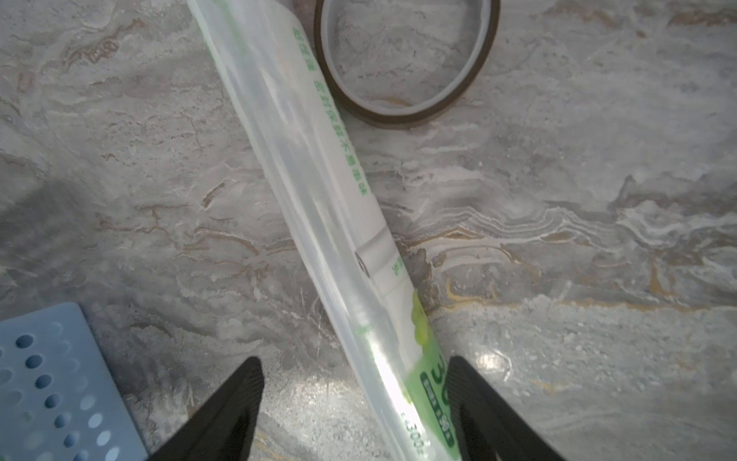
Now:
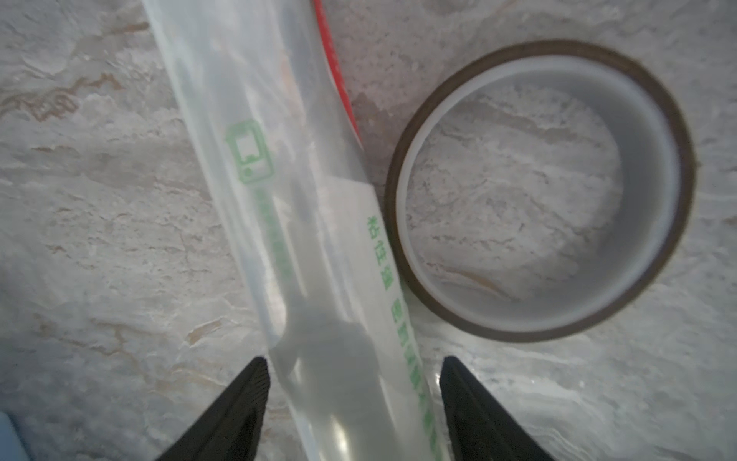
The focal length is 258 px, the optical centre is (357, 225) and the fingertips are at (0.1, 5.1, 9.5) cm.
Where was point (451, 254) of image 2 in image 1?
[373, 86]
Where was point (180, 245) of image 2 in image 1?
[192, 130]
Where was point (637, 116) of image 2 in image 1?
out of view
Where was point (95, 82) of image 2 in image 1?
[129, 26]
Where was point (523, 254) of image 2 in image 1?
[419, 73]
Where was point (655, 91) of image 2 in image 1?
out of view
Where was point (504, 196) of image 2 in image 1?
[399, 34]
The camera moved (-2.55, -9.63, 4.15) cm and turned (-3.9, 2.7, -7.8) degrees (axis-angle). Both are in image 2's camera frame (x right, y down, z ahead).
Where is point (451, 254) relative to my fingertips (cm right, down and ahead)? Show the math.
Match in image 1: (373, 86)
Lens distortion: small, but non-square pixels can throw off triangulation
Depth by eye ≈ 10.5 cm
Right of the camera = (x - centre x) × depth / focal length = (451 - 357) × 10.5 / 258 = 3.8 cm
Down from the camera = (y - centre y) × depth / focal length = (254 - 225) × 10.5 / 258 = 1.2 cm
From the fingertips = (right, down, depth) - fingertips = (3.8, 1.2, 10.5) - (0.1, 5.1, 9.5) = (3.7, -3.9, 1.0) cm
If I closed now, would that point be between the fingertips? no
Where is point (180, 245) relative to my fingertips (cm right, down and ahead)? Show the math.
Match in image 1: (192, 130)
Lens distortion: small
Corrected for the turn = (192, 130) rotated by (3.9, -2.7, 7.8) degrees = (186, 82)
Parallax in y = 82 - 245 = -163 px
Pixels from centre = 82 - 225 = -143 px
Depth = (focal length × move down - pixels from centre × move ahead) / parallax = (258 × (-9.63) - (-143) × 4.15) / (-163) = (-2484.54 - (-593.45)) / (-163) = -1891.09 / (-163) = 11.6 cm
Right of the camera = (x - centre x) × depth / focal length = (180 - 357) × 11.6 / 258 = -8.0 cm
Down from the camera = (y - centre y) × depth / focal length = (245 - 225) × 11.6 / 258 = 0.9 cm
From the fingertips = (right, down, depth) - fingertips = (-8.0, 0.9, 11.6) - (0.1, 5.1, 9.5) = (-8.1, -4.2, 2.1) cm
If I closed now, would that point be between the fingertips? no
